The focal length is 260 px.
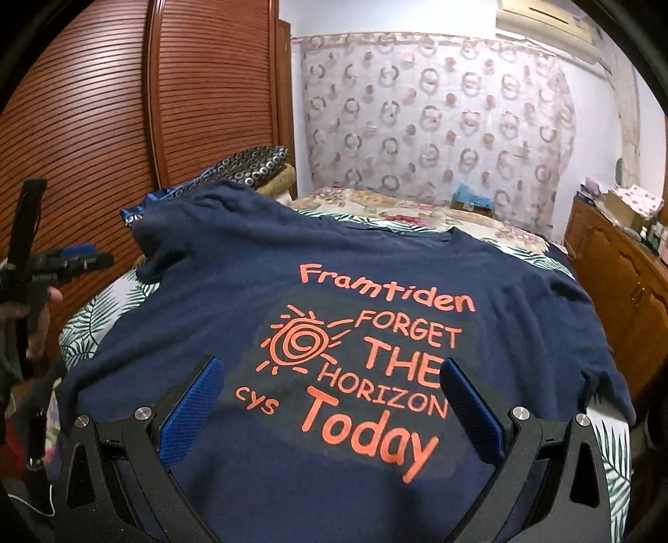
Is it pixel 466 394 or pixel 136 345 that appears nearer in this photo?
pixel 466 394

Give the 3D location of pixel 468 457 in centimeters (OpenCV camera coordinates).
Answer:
(9.2, 11.7, 13.3)

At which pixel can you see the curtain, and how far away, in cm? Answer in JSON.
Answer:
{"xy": [434, 117], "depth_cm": 165.2}

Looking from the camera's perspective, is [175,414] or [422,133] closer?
[175,414]

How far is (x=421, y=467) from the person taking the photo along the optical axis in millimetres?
136

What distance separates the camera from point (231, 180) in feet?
1.445

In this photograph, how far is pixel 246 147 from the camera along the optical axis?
115.3 cm

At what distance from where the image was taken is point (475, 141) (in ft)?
5.238

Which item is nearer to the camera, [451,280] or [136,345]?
[136,345]

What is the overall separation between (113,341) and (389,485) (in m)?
0.311

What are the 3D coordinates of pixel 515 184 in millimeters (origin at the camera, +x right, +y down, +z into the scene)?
(1436, -804, 1578)

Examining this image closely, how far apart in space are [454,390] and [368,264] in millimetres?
244

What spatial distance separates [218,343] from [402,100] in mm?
2247

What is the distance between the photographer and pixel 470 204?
170.5 cm

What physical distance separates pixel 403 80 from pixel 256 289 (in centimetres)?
220.9

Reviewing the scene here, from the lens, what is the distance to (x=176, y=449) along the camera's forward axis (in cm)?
6.3

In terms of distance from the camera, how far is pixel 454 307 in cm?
25.5

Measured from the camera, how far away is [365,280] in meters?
0.305
